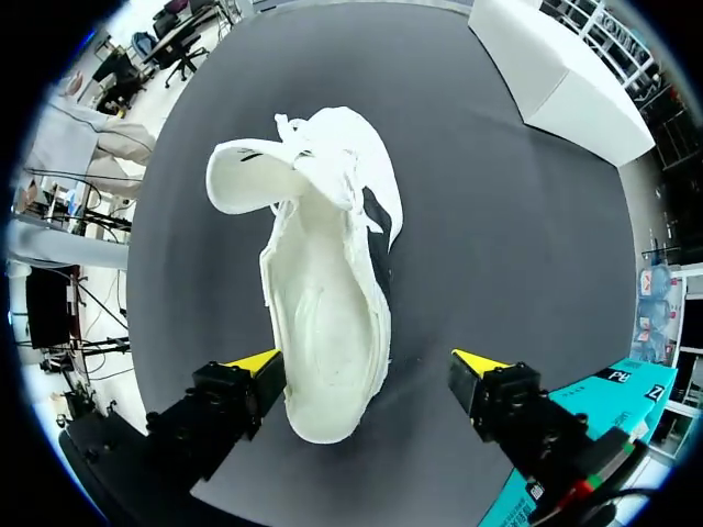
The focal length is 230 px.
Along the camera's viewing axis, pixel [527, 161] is 23.5cm out.
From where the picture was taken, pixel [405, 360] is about 22.2cm away.
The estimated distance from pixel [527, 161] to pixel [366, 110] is 22.8cm.
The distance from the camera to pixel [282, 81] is 25.6cm.
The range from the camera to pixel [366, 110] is 24.5cm.
